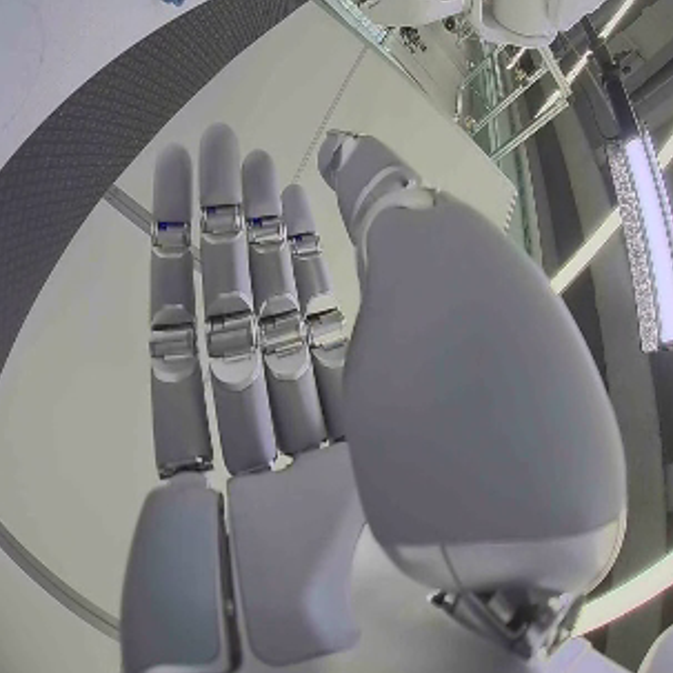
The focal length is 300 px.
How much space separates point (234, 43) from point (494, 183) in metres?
1.619

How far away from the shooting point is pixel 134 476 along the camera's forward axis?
94.1cm

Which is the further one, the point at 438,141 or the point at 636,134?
the point at 438,141

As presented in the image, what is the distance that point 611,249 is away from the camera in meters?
1.699

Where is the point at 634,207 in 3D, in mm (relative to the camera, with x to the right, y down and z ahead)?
(608, -183, 396)

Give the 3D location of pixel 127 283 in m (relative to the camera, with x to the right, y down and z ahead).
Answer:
(-0.628, -0.098, 0.794)

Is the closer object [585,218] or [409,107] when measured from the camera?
[409,107]

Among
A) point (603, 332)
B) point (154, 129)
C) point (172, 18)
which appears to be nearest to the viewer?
point (172, 18)

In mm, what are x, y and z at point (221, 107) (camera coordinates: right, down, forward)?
(-486, -697, 1012)

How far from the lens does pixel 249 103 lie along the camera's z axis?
1055mm

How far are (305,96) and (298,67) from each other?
0.356 ft

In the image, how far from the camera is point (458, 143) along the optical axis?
4.474 ft

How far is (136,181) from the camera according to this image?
790 millimetres

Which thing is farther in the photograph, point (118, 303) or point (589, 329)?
point (589, 329)

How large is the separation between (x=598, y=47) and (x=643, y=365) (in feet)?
6.471

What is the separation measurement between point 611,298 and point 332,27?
8.077 feet

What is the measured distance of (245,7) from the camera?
30.6 cm

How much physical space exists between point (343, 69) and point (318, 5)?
10.48 inches

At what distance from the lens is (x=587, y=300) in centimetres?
192.3

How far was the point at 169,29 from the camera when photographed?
20.8 centimetres

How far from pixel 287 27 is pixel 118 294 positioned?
3.442 feet

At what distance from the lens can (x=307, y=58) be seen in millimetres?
1063

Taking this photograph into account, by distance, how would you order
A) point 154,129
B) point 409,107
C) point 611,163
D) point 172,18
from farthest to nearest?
point 409,107, point 611,163, point 154,129, point 172,18
